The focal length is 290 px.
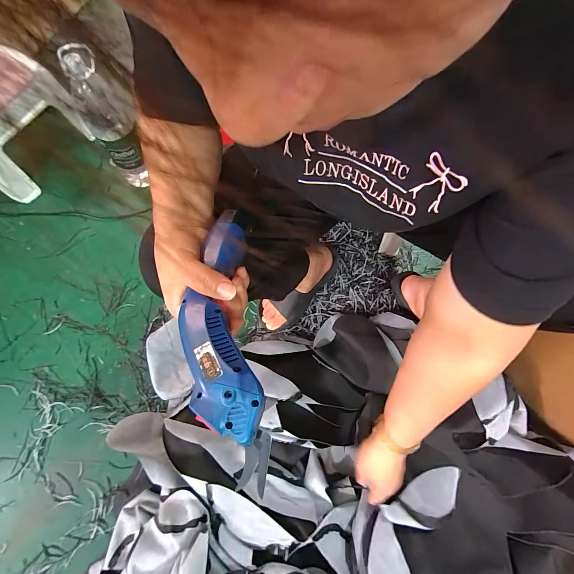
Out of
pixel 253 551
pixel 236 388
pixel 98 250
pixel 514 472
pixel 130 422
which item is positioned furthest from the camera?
pixel 98 250

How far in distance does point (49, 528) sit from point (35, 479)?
3.83 inches

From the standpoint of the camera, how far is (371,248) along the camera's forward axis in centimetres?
77.0

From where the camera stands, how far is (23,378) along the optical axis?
66.0 centimetres

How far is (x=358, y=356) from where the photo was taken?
2.090 feet

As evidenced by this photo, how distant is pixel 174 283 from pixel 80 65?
2.006ft

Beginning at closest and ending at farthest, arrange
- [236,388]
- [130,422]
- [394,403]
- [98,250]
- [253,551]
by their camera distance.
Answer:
[236,388] → [394,403] → [253,551] → [130,422] → [98,250]

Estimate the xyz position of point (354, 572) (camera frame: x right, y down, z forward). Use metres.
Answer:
(0.098, 0.412, 0.422)

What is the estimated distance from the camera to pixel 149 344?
25.57 inches

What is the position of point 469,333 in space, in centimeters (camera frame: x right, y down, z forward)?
(17.0, 4.3, 27.4)

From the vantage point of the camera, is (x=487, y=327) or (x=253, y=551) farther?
(x=253, y=551)

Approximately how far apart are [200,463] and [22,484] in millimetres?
394

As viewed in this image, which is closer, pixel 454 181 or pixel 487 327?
pixel 454 181

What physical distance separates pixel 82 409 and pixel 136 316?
0.228 metres

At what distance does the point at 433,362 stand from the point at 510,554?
1.287 ft

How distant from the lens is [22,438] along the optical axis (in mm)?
626

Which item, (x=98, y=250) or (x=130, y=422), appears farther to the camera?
(x=98, y=250)

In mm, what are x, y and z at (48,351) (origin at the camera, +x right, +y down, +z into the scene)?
(-557, 150, 683)

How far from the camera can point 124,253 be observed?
77.2cm

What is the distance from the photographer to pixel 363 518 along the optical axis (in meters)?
0.465

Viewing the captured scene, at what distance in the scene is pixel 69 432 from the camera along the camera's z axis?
0.634m

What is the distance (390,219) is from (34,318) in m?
0.824

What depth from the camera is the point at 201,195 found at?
0.329 meters
